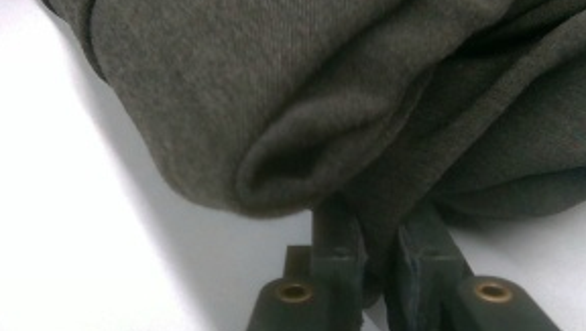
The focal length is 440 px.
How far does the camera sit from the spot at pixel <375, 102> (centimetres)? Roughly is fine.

Seen from the camera, the spot at pixel <375, 102> lies at a depth of 8 centimetres.

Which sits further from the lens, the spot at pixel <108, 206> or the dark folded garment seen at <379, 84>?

Ranking the dark folded garment seen at <379, 84> and the spot at pixel <108, 206> by depth, the farther comes out as the spot at pixel <108, 206>.

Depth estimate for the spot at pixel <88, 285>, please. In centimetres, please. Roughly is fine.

Relative to the camera, the spot at pixel <88, 285> sits at a depth of 13 centimetres.

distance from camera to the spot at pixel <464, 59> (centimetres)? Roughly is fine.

The camera is separated from the spot at pixel <464, 59> by 9 centimetres.

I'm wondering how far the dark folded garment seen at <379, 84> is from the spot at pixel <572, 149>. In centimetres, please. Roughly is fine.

A straight line from the spot at pixel <572, 149> to the dark folded garment seen at <379, 84> would be 4 centimetres long.

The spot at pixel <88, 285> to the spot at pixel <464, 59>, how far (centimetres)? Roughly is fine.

From the spot at pixel <88, 285> to the spot at pixel <464, 59> it is 12 centimetres.

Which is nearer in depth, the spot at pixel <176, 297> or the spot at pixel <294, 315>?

Between the spot at pixel <294, 315> and the spot at pixel <176, 297>, the nearer to the camera turns out to be the spot at pixel <294, 315>.

